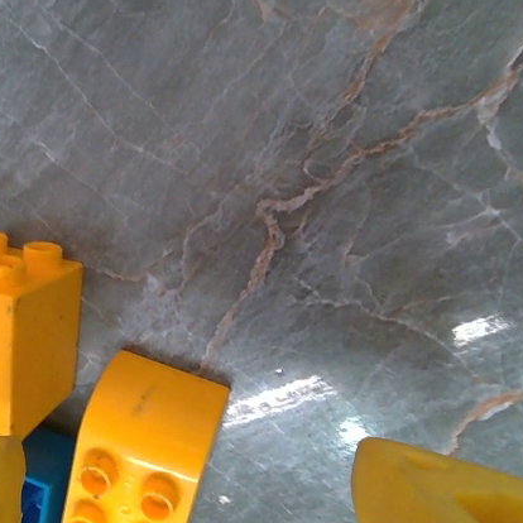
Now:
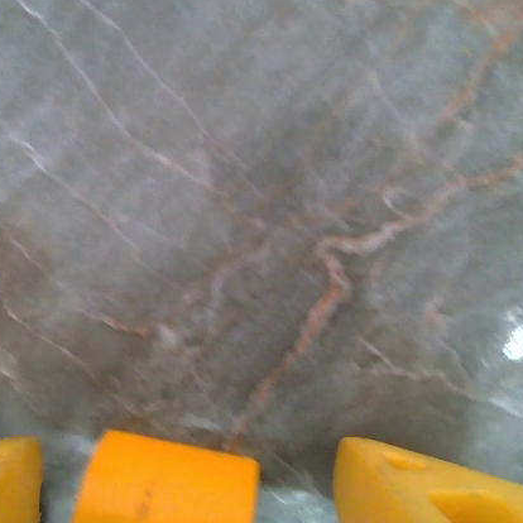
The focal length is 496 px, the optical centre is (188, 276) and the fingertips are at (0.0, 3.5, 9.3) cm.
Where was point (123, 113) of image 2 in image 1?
[108, 116]
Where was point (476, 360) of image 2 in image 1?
[384, 290]
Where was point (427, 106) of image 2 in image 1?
[329, 96]
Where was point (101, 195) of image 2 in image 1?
[97, 178]
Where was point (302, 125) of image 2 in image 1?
[238, 116]
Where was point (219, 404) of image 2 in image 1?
[194, 332]
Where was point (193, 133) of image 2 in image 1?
[159, 127]
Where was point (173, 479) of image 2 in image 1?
[160, 394]
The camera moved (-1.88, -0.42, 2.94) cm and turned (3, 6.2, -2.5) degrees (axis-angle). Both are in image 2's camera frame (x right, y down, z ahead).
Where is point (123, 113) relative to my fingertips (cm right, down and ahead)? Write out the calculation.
Same point in image 1: (108, 116)
Lens distortion: small
Corrected for the turn = (108, 116) rotated by (-3, -6.2, 2.5) degrees = (60, 136)
Shift in x = 60 - 123 = -63 px
Pixels from centre = 60 - 188 = -128 px
Depth = (focal length · move right - pixels from centre · move ahead) / shift = (496 · (-1.88) - (-128) · 2.94) / (-63) = (-932.48 - (-376.32)) / (-63) = -556.16 / (-63) = 8.8 cm
Right of the camera = (x - centre x) · depth / focal length = (123 - 188) · 8.8 / 496 = -1.2 cm
Down from the camera = (y - centre y) · depth / focal length = (113 - 276) · 8.8 / 496 = -2.9 cm
Offset = (right, down, depth) - fingertips = (-1.2, -2.9, 8.8) - (0.0, 3.5, 9.3) = (-1.2, -6.4, -0.5) cm
Between the fingers? no
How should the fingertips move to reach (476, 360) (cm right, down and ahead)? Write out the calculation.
Same point in image 1: (384, 290)
Lens distortion: small
Corrected for the turn = (384, 290) rotated by (-3, -6.2, 2.5) degrees = (323, 322)
Shift in x = 323 - 476 = -153 px
Pixels from centre = 323 - 188 = 135 px
Depth = (focal length · move right - pixels from centre · move ahead) / shift = (496 · (-1.88) - 135 · 2.94) / (-153) = (-932.48 - 396.9) / (-153) = -1329.38 / (-153) = 8.7 cm
Right of the camera = (x - centre x) · depth / focal length = (476 - 188) · 8.7 / 496 = 5.1 cm
Down from the camera = (y - centre y) · depth / focal length = (360 - 276) · 8.7 / 496 = 1.5 cm
Offset = (right, down, depth) - fingertips = (5.1, 1.5, 8.7) - (0.0, 3.5, 9.3) = (5.1, -2.0, -0.6) cm
Between the fingers? no
